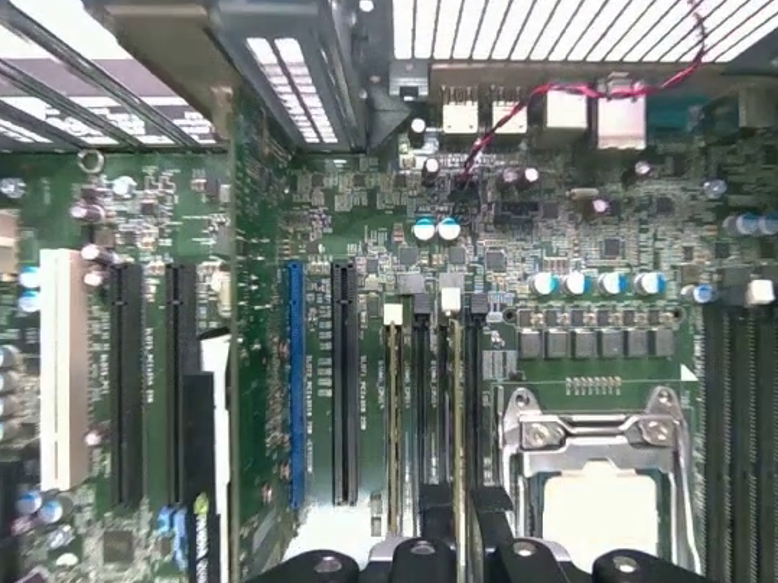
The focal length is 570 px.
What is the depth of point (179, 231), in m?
0.22
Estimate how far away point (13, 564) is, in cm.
20.8
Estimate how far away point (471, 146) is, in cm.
21.9
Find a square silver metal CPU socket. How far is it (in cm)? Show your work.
Pixel: (599, 472)
Edge pixels: (503, 480), (689, 478)
Size in pixels = sqrt((689 - 503)**2 + (480 - 478)**2) = 186 px
True size ~ 7.2 cm
Distance from the camera = focal length * true size / size in pixels = 570 * 7.2 / 186 = 22.1 cm
